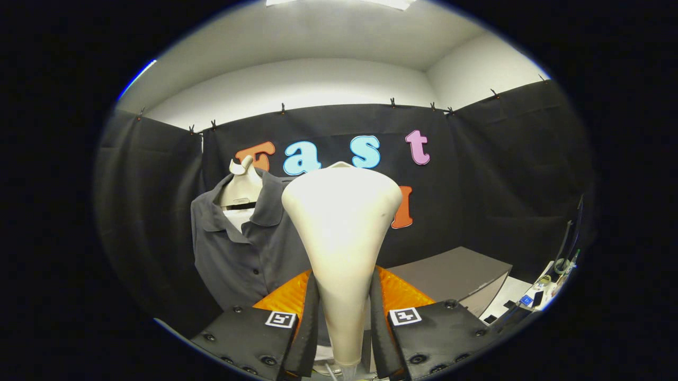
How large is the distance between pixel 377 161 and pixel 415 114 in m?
0.553

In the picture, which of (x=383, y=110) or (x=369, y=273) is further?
(x=383, y=110)

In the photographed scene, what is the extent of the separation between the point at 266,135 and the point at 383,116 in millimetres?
781

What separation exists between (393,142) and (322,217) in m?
1.061

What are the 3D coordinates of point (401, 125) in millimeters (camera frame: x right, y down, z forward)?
(399, -543, 1042)

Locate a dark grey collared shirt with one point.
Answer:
[240,254]

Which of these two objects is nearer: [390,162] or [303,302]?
[303,302]

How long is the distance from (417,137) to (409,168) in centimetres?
27.1

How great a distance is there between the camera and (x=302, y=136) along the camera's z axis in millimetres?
951

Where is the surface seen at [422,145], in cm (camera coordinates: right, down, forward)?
(55.1, -38.5, 106.4)

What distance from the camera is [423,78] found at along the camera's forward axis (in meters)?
1.392

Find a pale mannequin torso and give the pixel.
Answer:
[242,187]

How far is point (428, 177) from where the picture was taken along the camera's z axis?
1078 millimetres

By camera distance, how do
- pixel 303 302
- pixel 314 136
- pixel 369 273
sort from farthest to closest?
pixel 314 136 → pixel 369 273 → pixel 303 302

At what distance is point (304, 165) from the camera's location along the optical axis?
37.54 inches

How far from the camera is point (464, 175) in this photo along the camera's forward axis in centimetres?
107.5

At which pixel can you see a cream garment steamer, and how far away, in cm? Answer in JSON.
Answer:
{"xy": [343, 227], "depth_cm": 11.6}

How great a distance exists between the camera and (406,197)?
1066 mm

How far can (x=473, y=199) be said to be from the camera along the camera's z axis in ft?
3.322

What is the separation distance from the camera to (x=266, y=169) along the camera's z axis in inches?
35.86
